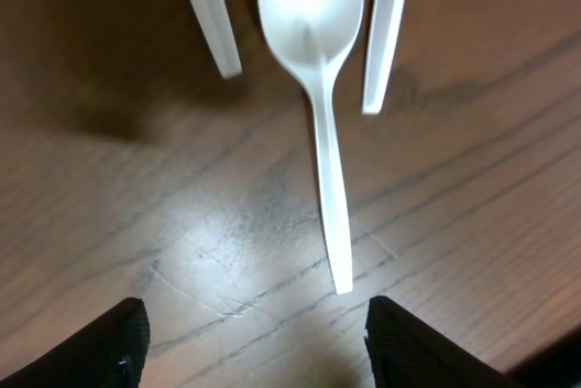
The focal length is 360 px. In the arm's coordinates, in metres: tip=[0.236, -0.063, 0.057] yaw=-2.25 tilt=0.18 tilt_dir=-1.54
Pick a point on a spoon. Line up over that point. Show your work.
Spoon: pixel (309, 27)
Going straight down, the gripper lands at: (230, 227)
Error right in the picture ≈ 0.029 m
Error up in the picture ≈ 0.081 m
Picture right, in the arm's axes = (cos(yaw), sin(yaw)) = (cos(-2.25), sin(-2.25)) = (-0.628, -0.778)
Picture up, in the arm's axes = (-sin(yaw), cos(yaw)) = (0.778, -0.628)
Move = error right · picture right + error up · picture up = 0.029 · (-0.628, -0.778) + 0.081 · (0.778, -0.628) = (0.045, -0.073) m
Goal = tip + move = (0.236, -0.063) + (0.045, -0.073) = (0.281, -0.136) m
Distance to move = √(0.045² + (-0.073)²) = 0.086 m
Lined up already (within 0.02 m)? 0.086 ≥ 0.02, so no
